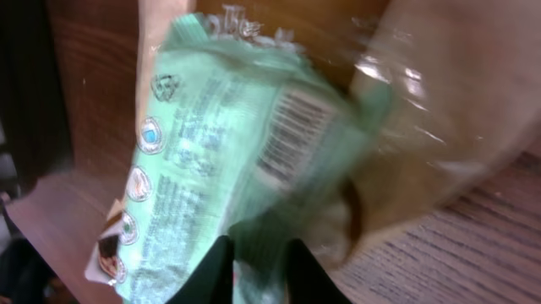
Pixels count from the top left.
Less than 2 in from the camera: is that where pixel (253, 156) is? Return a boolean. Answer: False
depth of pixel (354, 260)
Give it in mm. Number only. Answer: 120
